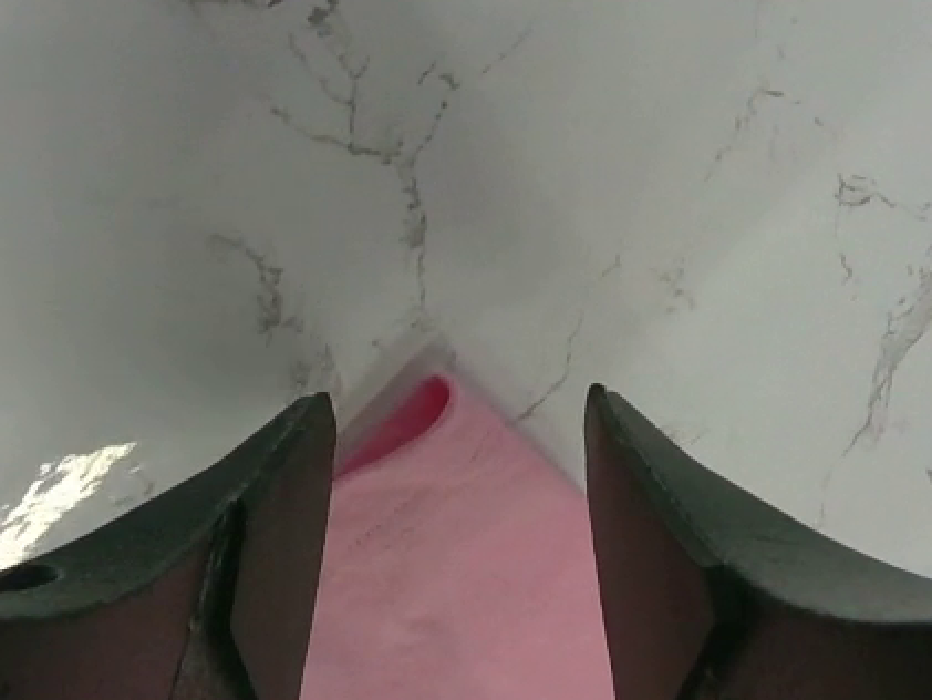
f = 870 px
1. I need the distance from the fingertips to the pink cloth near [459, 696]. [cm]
Approx. 9.2 cm
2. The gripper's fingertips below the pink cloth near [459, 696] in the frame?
No
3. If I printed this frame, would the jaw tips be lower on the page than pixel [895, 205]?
Yes
